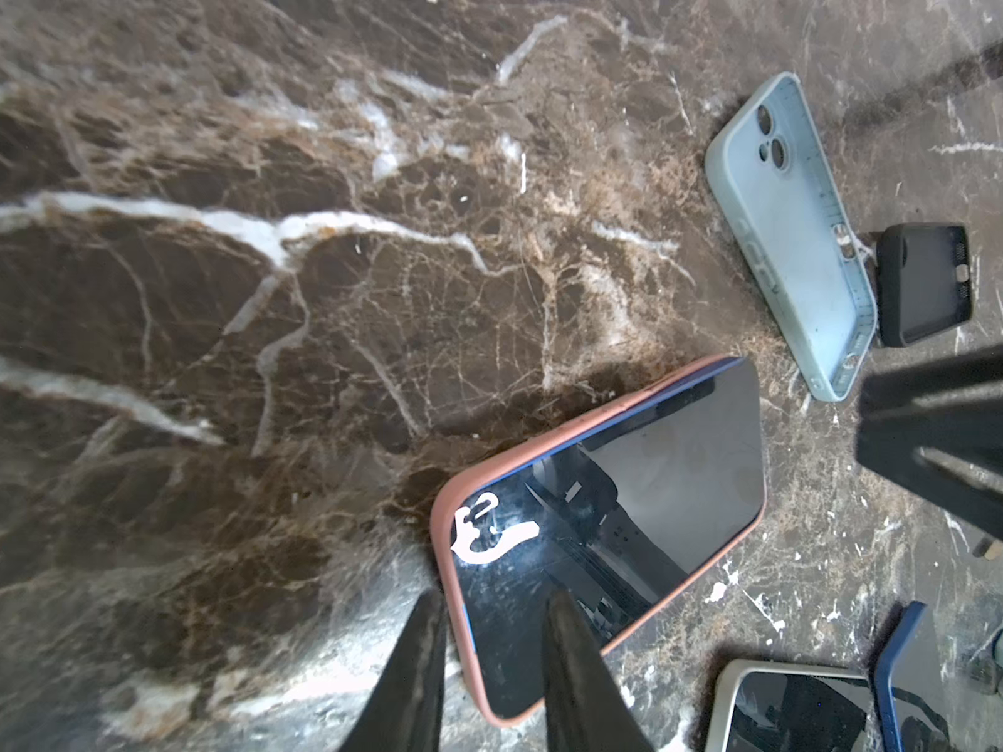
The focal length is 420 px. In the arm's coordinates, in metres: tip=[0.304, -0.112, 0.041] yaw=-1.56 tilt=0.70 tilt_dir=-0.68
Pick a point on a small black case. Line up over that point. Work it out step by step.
Small black case: at (922, 254)
Spot straight below the gripper: (450, 582)
Error right in the picture ≈ 0.360 m
Error up in the picture ≈ 0.140 m
Picture right, in the arm's axes = (cos(yaw), sin(yaw)) = (cos(-1.56), sin(-1.56)) = (0.011, -1.000)
Picture up, in the arm's axes = (-sin(yaw), cos(yaw)) = (1.000, 0.011)
Move = error right · picture right + error up · picture up = 0.360 · (0.011, -1.000) + 0.140 · (1.000, 0.011) = (0.144, -0.358) m
Goal = tip + move = (0.304, -0.112) + (0.144, -0.358) = (0.448, -0.470) m
Distance to move = √(0.144² + (-0.358)²) = 0.386 m
Lined up already (within 0.02 m)? 0.386 ≥ 0.02, so no
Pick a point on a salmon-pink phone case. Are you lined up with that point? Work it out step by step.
Salmon-pink phone case: at (504, 463)
Spot straight below the gripper: (450, 582)
Error right in the picture ≈ 0.016 m
Error up in the picture ≈ 0.029 m
Picture right, in the arm's axes = (cos(yaw), sin(yaw)) = (cos(-1.56), sin(-1.56)) = (0.011, -1.000)
Picture up, in the arm's axes = (-sin(yaw), cos(yaw)) = (1.000, 0.011)
Move = error right · picture right + error up · picture up = 0.016 · (0.011, -1.000) + 0.029 · (1.000, 0.011) = (0.029, -0.016) m
Goal = tip + move = (0.304, -0.112) + (0.029, -0.016) = (0.333, -0.128) m
Distance to move = √(0.029² + (-0.016)²) = 0.033 m
Lined up (within 0.02 m)? 0.033 ≥ 0.02, so no
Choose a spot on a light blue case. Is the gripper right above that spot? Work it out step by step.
Light blue case: at (780, 205)
Spot straight below the gripper: (450, 582)
Error right in the picture ≈ 0.182 m
Error up in the picture ≈ 0.137 m
Picture right, in the arm's axes = (cos(yaw), sin(yaw)) = (cos(-1.56), sin(-1.56)) = (0.011, -1.000)
Picture up, in the arm's axes = (-sin(yaw), cos(yaw)) = (1.000, 0.011)
Move = error right · picture right + error up · picture up = 0.182 · (0.011, -1.000) + 0.137 · (1.000, 0.011) = (0.139, -0.180) m
Goal = tip + move = (0.304, -0.112) + (0.139, -0.180) = (0.443, -0.292) m
Distance to move = √(0.139² + (-0.180)²) = 0.227 m
Lined up (within 0.02 m)? 0.227 ≥ 0.02, so no
